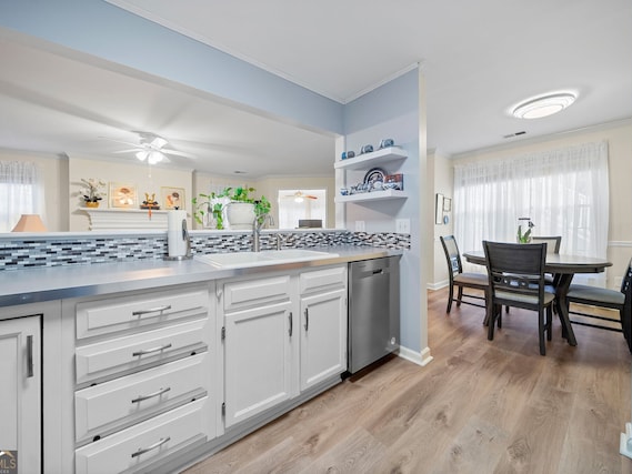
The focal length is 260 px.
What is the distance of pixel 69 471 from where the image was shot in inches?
32.6

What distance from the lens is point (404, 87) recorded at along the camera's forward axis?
214 cm

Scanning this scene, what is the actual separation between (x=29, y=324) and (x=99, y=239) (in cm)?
65

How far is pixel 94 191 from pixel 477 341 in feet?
19.9

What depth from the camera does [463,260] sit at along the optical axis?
4.94 metres

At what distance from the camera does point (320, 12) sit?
5.14 ft

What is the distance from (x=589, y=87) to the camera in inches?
104

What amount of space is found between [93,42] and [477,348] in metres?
3.43

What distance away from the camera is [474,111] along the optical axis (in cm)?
311

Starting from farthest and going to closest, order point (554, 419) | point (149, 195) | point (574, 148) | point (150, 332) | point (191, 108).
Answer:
1. point (149, 195)
2. point (574, 148)
3. point (191, 108)
4. point (554, 419)
5. point (150, 332)

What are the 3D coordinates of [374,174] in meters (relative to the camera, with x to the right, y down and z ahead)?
(0.52, -0.56, 2.33)

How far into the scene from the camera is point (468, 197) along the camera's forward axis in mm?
4711

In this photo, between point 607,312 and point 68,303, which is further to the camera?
point 607,312

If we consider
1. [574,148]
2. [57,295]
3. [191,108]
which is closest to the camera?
[57,295]

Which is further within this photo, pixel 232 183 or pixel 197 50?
pixel 232 183

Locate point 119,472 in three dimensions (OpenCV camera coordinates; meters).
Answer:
(-0.74, 0.88, 0.92)

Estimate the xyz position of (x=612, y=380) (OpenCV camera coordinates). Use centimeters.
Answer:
(200, 97, 186)

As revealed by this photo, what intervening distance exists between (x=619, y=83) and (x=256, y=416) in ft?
13.6

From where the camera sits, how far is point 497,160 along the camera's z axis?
437 cm

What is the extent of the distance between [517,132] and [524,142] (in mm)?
489

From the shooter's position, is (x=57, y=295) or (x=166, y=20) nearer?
(x=57, y=295)

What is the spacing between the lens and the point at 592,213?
367 cm

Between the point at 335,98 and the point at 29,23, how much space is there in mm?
2096
